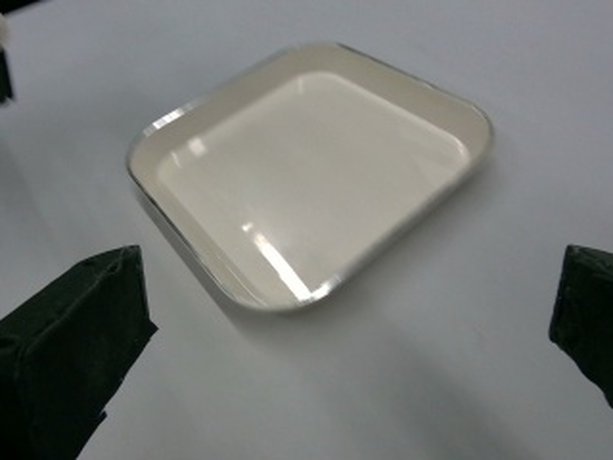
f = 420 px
[request] Does the point at (372, 221) appear deeper in the image than the point at (286, 37)?
[reply] No.
[request] Identify the one closer to the camera: the point at (581, 73) or the point at (539, 292).
[reply] The point at (539, 292) is nearer the lens.
[request] What is the true 3D distance from the point at (581, 73) to the point at (372, 221)? No need to be exact.
[reply] Roughly 158 millimetres.
[request] How far is the point at (83, 317) from where the picture was taken? No need to be exact.
[reply] It's about 67 millimetres away.
[request] distance camera the point at (234, 322)
No need to be exact.
[reply] Depth: 174 millimetres.
[request] the camera and the point at (144, 357) less than 100 millimetres apart?
[reply] No.
[request] Length of the straight line joining the point at (234, 322) and the point at (286, 37)? No need to be exact.
[reply] About 233 millimetres apart.
